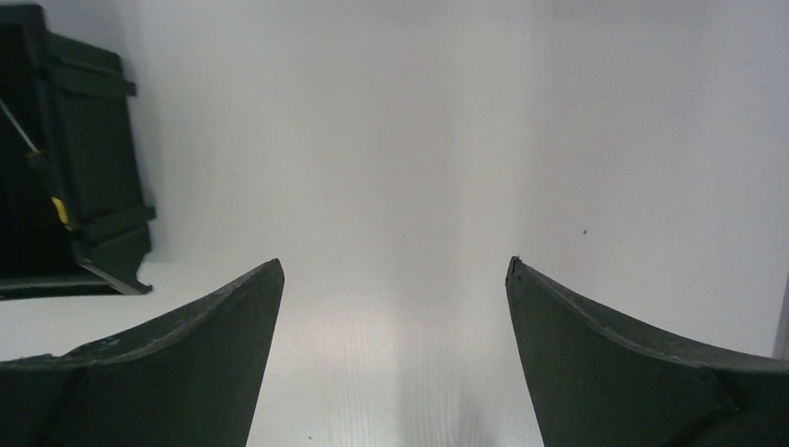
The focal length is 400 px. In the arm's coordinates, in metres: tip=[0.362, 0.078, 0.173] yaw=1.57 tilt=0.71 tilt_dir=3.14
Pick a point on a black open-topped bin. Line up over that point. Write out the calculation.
Black open-topped bin: at (74, 213)
Going straight down, the gripper lands at: (394, 207)
Gap right in the image: about -0.183 m
Gap up in the image: about 0.008 m
Image right, in the arm's axes = (cos(yaw), sin(yaw)) = (cos(1.57), sin(1.57)) = (0.001, 1.000)
Image up, in the arm's axes = (-sin(yaw), cos(yaw)) = (-1.000, 0.001)
Move = gap right * image right + gap up * image up = -0.183 * (0.001, 1.000) + 0.008 * (-1.000, 0.001) = (-0.008, -0.183) m
Target = tip + move = (0.362, 0.078) + (-0.008, -0.183) = (0.354, -0.105) m
Length of the move = sqrt((-0.008)^2 + (-0.183)^2) = 0.183 m
Lined up before moving (within 0.02 m)? 0.183 >= 0.02, so no
